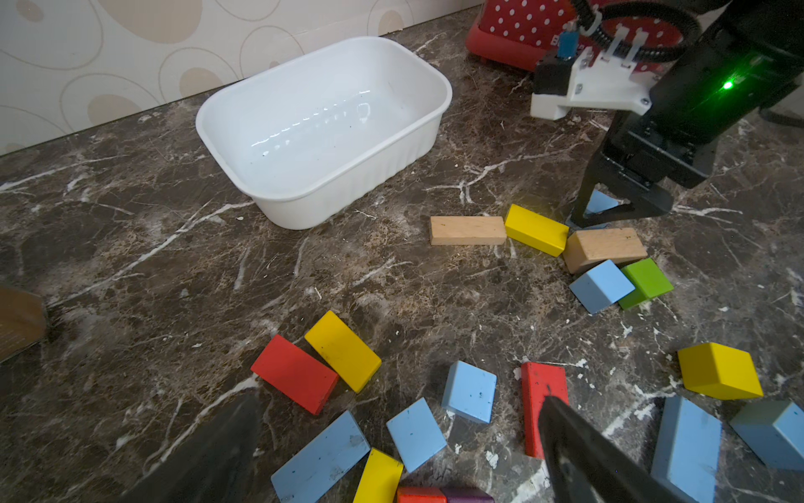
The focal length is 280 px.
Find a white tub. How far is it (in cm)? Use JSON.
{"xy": [347, 191], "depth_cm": 27.2}
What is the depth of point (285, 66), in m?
0.307
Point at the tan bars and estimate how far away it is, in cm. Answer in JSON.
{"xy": [468, 229], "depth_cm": 28.1}
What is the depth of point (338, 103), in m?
0.360
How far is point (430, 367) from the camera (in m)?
0.232
